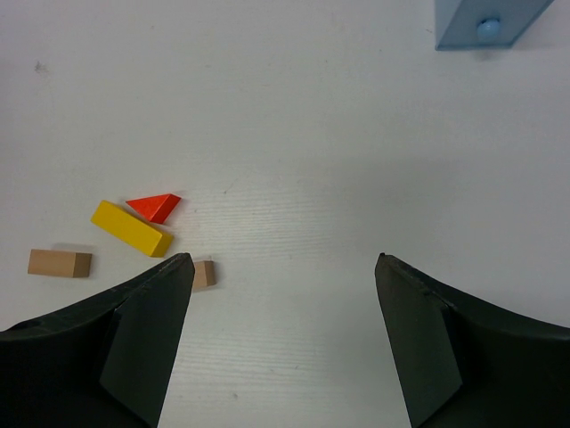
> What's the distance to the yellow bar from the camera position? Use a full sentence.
The yellow bar has a depth from the camera of 33.1 cm.
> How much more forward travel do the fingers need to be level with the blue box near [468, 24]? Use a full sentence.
The approach-axis offset between the TCP and the blue box is 25.0 cm.
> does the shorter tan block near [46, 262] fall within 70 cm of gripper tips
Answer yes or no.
yes
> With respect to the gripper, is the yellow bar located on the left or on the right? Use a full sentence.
The lateral correction needed for the yellow bar is to the left.
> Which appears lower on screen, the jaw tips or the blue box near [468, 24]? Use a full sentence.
In the image, the jaw tips appear lower than the blue box near [468, 24].
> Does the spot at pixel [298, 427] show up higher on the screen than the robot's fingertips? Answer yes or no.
No.
